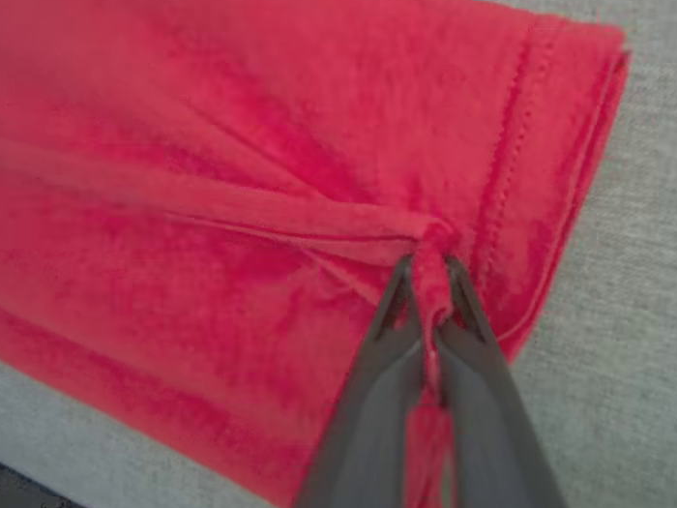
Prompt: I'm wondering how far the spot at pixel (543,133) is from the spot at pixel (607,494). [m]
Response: 0.086 m

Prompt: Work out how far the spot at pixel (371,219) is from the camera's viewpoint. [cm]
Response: 11.3 cm

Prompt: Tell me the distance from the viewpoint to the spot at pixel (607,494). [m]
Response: 0.106 m

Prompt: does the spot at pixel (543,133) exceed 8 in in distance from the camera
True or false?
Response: false

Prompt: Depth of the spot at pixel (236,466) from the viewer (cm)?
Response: 14.1 cm

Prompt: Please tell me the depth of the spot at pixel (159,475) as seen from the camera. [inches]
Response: 6.1 in

